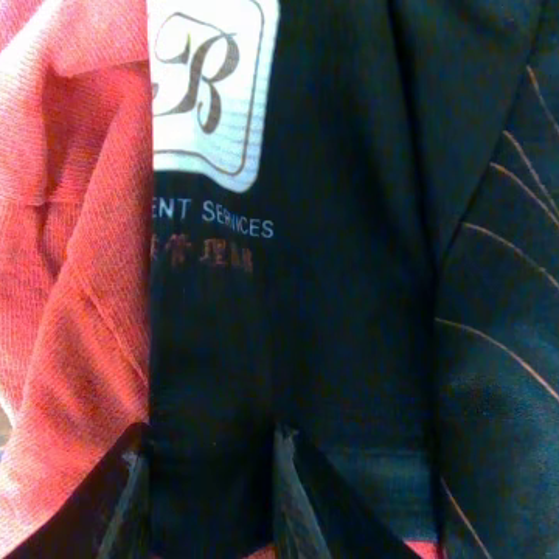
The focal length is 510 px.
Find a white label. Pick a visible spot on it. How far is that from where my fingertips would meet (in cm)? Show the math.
Where the fingertips would meet: pixel (210, 462), depth ≈ 9.5 cm
White label: pixel (210, 33), depth ≈ 8.5 cm
Forward = object depth - fingertip depth = 8.5 - 9.5 = -1.0 cm
Right of the fingertips ≈ 0.0 cm
Down from the fingertips ≈ -7.6 cm
Total distance = √(forward² + right² + down²) = √((-1.0)² + 0.0² + (-7.6)²) = 7.7 cm
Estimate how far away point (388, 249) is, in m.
0.090
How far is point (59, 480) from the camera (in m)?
0.093
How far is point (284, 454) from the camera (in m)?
0.081
